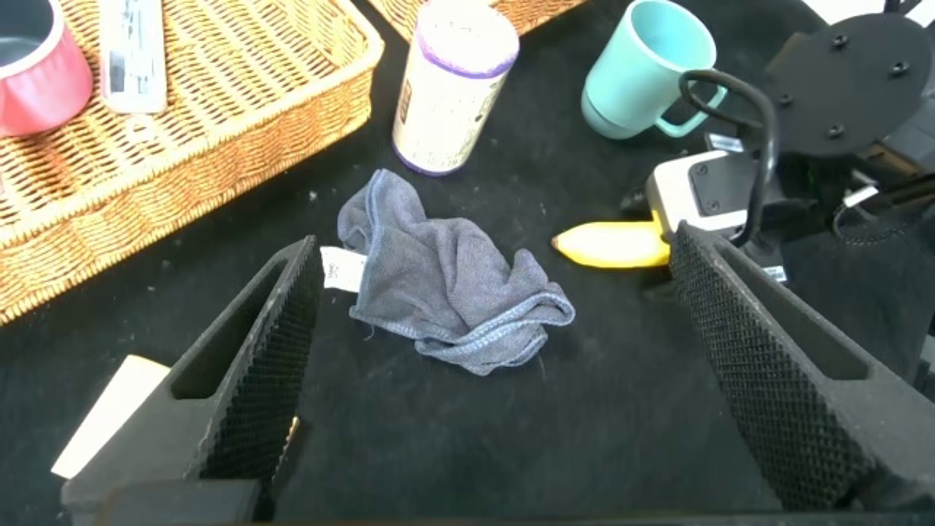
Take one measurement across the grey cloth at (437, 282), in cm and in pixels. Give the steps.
True span ≈ 15.6 cm
Opposite edges: (338, 225), (544, 344)
Span in pixels = √((544 - 338)² + (344 - 225)²) = 238 px
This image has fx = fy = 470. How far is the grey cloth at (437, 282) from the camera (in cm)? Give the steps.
Distance from the camera = focal length × true span / span in pixels = 470 × 15.6 / 238 = 30.8 cm
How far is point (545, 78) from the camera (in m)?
0.44
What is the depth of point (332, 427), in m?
0.28
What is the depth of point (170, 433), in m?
0.07
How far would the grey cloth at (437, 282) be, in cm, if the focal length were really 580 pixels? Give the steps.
Distance from the camera = focal length × true span / span in pixels = 580 × 15.6 / 238 = 38.0 cm
